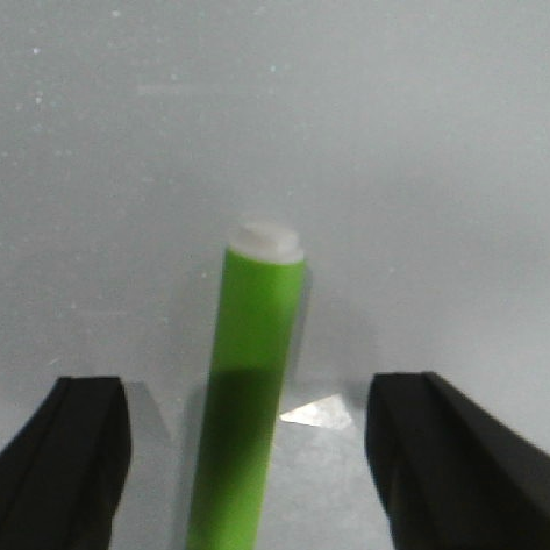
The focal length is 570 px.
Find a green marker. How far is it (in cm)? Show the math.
Pixel: (263, 266)
Opposite edges: (208, 387), (278, 397)
Span in pixels = √((278 − 208)² + (397 − 387)²) = 71 px
Physical span ≈ 1.4 cm
Depth = focal length × physical span / span in pixels = 570 × 1.4 / 71 = 11.2 cm
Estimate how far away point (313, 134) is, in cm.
11.7
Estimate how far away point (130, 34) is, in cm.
11.2
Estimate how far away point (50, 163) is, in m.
0.118
